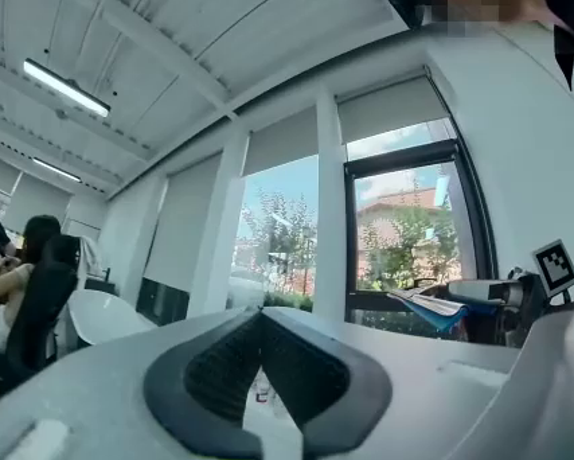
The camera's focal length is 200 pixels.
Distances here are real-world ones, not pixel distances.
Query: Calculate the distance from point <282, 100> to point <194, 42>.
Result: 3.2 ft
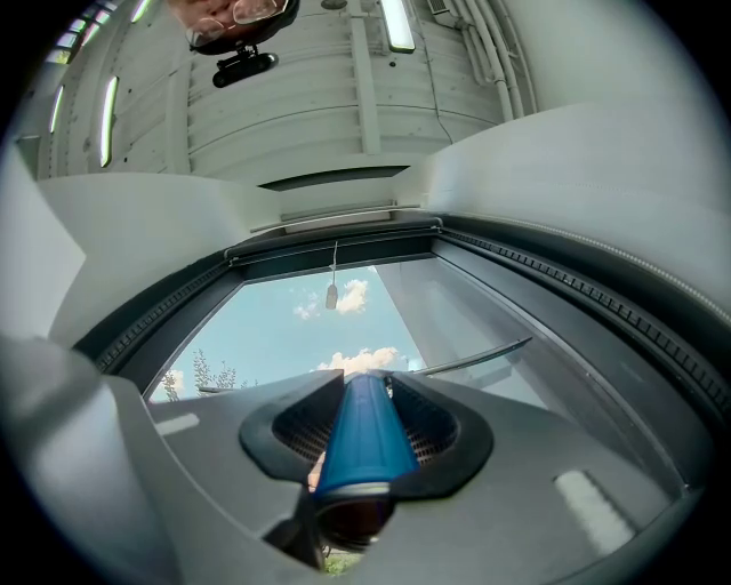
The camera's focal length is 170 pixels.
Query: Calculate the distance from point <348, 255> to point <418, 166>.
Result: 1.8 ft
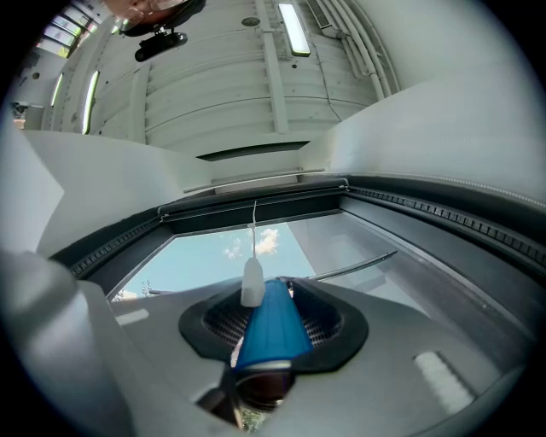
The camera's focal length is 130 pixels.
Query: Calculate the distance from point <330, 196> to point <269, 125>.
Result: 4.1 ft
